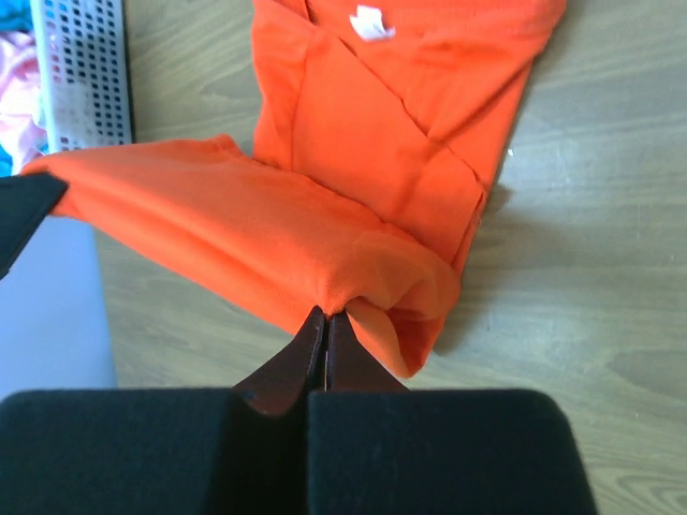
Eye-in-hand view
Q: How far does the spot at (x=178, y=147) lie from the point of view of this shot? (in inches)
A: 11.3 inches
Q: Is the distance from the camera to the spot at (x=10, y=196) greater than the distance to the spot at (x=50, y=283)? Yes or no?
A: No
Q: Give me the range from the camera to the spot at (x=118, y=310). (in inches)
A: 26.4 inches
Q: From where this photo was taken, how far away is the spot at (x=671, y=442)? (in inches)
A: 8.5 inches
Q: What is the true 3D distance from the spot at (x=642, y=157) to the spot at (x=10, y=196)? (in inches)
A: 13.5 inches
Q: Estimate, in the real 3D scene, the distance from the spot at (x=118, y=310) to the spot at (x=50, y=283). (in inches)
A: 5.3 inches
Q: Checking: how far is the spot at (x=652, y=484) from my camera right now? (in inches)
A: 8.9 inches
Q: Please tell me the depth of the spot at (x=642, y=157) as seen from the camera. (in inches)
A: 8.1 inches
